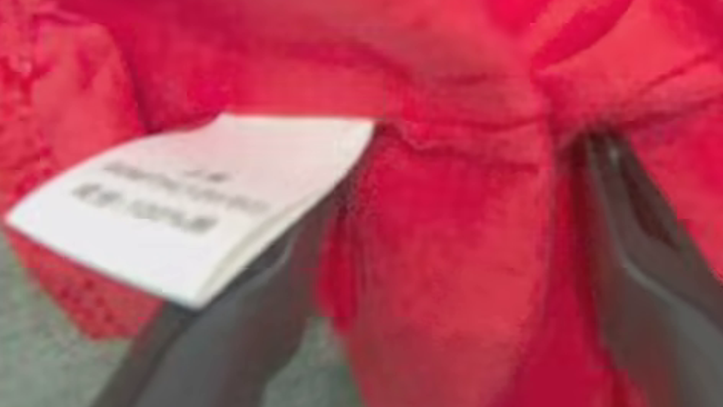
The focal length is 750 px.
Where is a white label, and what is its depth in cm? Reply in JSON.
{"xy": [176, 204], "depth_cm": 8.1}
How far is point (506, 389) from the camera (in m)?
0.092
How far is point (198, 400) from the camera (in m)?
0.066
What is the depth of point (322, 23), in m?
0.091
